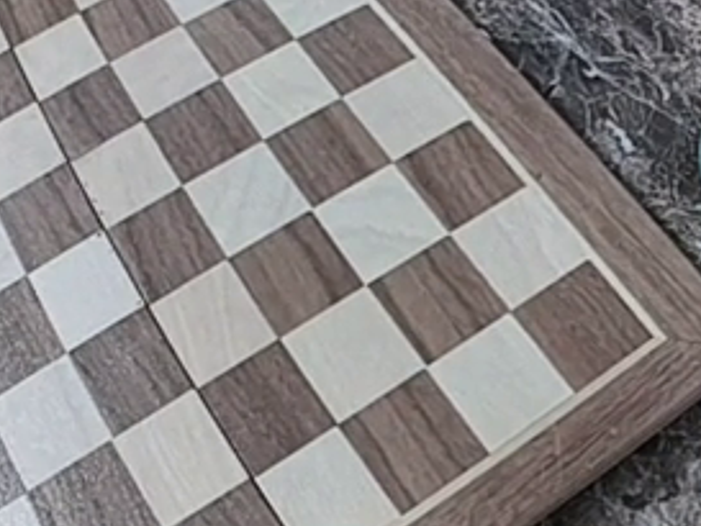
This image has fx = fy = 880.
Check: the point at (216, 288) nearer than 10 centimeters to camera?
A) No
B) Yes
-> A) No
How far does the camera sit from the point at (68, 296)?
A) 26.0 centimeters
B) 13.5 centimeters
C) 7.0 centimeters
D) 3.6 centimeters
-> A) 26.0 centimeters
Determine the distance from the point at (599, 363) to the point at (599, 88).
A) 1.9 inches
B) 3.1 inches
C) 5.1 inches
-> C) 5.1 inches
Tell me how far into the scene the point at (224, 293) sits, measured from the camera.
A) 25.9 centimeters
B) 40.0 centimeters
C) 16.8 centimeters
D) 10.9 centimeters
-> A) 25.9 centimeters
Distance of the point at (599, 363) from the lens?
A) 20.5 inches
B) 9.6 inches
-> B) 9.6 inches
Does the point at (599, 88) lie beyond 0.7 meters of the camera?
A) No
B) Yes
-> A) No
